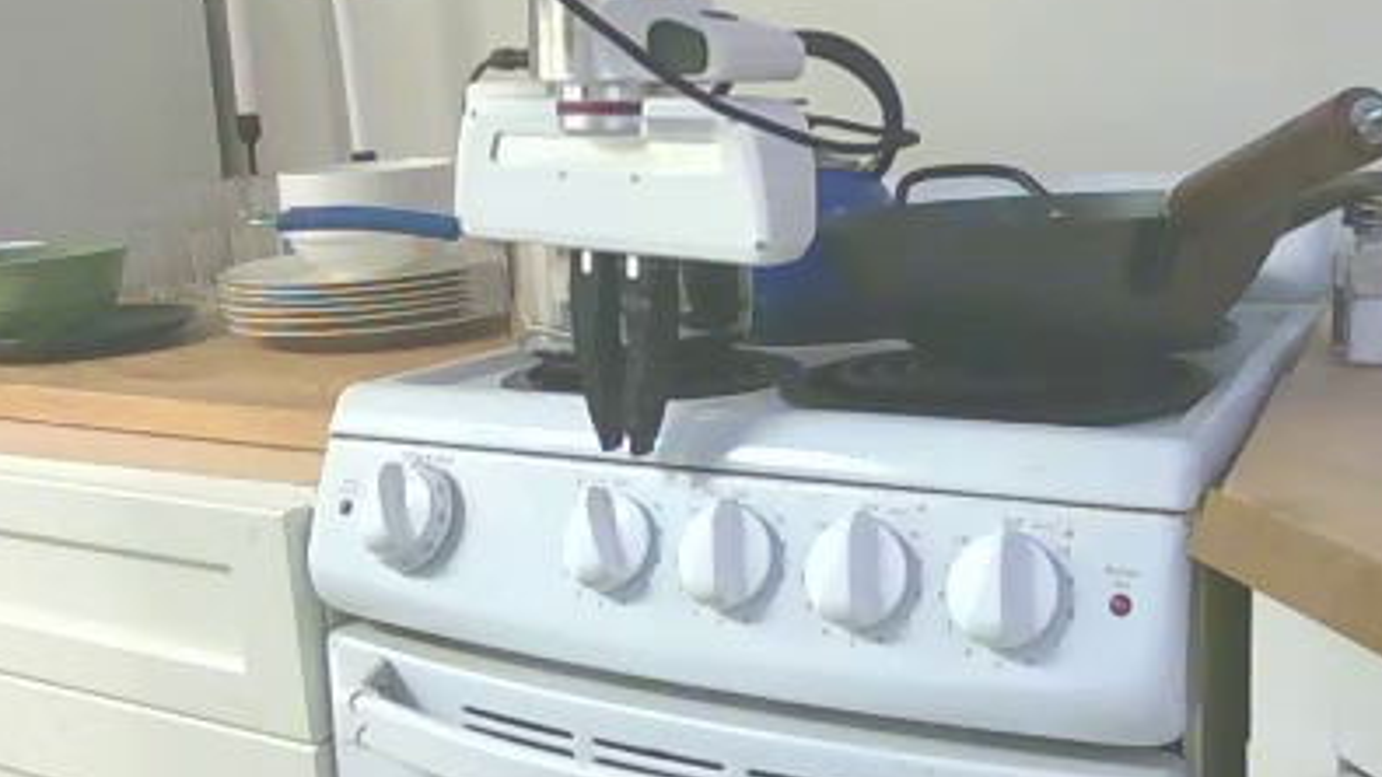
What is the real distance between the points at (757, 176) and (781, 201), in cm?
1.6
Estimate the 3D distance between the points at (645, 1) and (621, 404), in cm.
19.0
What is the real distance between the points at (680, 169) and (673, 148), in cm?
1.1
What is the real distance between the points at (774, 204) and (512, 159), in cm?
15.7
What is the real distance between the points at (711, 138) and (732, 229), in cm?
4.2
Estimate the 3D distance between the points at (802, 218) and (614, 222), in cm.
9.4
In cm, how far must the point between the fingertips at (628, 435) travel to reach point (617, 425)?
1.4
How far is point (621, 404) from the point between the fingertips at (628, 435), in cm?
2.2
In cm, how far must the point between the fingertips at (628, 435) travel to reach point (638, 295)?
7.4
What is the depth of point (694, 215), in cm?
61.8
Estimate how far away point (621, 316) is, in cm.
65.9
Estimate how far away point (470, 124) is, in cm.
69.5
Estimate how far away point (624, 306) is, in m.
0.657
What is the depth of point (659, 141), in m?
0.629
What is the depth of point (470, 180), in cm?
69.9
